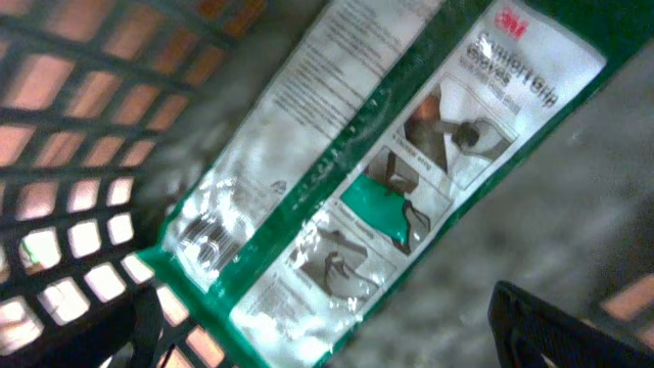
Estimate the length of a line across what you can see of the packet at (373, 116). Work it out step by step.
Physical size ≈ 13.1 cm
Opposite edges: (300, 42), (467, 210)
Size in the image = √((467 - 300)² + (210 - 42)²) = 237 px
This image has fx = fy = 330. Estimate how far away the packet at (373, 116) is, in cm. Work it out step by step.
Distance = focal length × physical size / size in the image = 330 × 13.1 / 237 = 18.2 cm
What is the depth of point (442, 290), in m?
0.19
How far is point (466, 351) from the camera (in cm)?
18.9
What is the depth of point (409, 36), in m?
0.17
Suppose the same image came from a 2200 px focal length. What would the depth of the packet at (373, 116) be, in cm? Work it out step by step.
Distance = focal length × physical size / size in the image = 2200 × 13.1 / 237 = 121.6 cm
